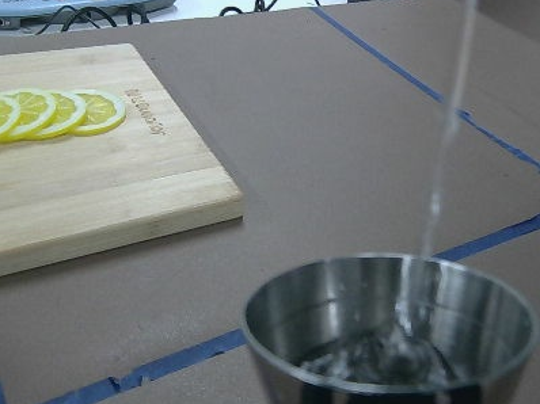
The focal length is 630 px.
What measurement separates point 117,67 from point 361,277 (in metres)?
0.422

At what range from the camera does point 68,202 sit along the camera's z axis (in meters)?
0.375

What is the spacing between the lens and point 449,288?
0.140 metres

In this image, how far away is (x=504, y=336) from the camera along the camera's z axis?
12.9 cm

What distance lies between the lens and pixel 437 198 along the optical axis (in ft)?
1.434

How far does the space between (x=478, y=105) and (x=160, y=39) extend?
12.01 inches

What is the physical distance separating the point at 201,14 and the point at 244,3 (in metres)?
0.088

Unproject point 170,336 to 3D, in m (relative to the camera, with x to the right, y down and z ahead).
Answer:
(-0.049, 0.067, 0.324)

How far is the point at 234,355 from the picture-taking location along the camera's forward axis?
31.7 centimetres

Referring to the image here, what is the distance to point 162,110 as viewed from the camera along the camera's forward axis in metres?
0.469

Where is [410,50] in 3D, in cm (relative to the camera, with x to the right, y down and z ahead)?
(14.6, -15.8, 64.3)

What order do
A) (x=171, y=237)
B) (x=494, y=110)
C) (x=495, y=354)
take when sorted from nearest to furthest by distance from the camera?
(x=495, y=354)
(x=171, y=237)
(x=494, y=110)

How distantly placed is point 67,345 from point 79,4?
647 millimetres

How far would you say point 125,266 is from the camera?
1.186ft

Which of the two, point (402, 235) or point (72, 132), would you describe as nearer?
point (402, 235)

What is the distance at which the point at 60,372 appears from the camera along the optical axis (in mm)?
304

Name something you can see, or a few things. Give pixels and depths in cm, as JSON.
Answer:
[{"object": "steel cup", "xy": [390, 373], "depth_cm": 13.9}]

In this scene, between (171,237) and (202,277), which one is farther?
(171,237)
